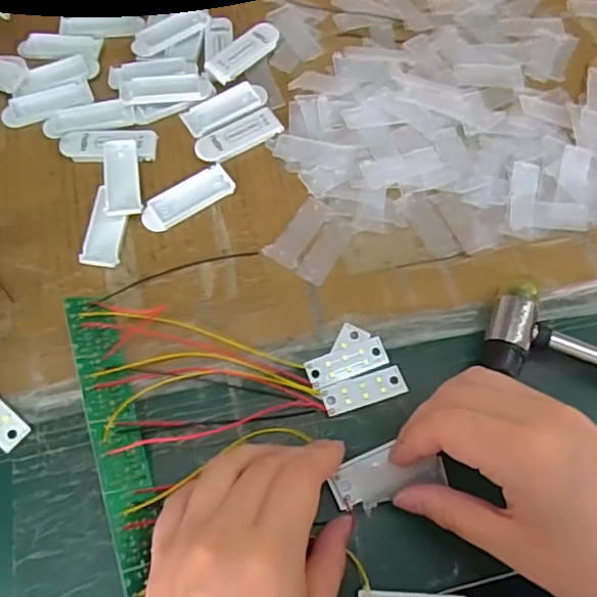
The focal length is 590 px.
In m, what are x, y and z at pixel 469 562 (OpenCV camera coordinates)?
(0.082, 0.127, 0.286)

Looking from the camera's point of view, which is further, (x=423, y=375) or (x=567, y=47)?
(x=567, y=47)

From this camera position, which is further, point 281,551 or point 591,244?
point 591,244

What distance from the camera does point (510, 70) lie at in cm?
41.2

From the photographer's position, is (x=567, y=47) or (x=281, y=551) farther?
(x=567, y=47)

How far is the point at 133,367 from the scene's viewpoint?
1.034ft

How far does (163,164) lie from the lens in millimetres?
372

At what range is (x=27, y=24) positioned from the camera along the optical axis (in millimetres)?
414

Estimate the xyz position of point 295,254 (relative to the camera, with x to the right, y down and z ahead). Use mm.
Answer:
(-2, -26, 352)

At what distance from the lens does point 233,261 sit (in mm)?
351

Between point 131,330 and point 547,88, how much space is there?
0.324 metres

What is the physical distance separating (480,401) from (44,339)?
0.229 m

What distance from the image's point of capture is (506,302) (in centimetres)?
32.9

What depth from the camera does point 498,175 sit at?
370mm

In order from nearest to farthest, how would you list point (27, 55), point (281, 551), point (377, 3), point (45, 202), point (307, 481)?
point (281, 551) < point (307, 481) < point (45, 202) < point (27, 55) < point (377, 3)

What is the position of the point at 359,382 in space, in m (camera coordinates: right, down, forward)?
(0.033, 0.046, 0.322)

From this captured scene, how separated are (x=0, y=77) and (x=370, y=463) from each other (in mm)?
337

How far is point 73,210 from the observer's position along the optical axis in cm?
35.7

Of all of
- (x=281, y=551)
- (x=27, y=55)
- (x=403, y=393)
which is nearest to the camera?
(x=281, y=551)

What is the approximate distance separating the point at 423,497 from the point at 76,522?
0.545 ft

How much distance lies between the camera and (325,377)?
0.322 meters

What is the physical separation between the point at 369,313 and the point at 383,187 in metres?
0.082

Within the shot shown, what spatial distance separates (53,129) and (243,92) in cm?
12.3
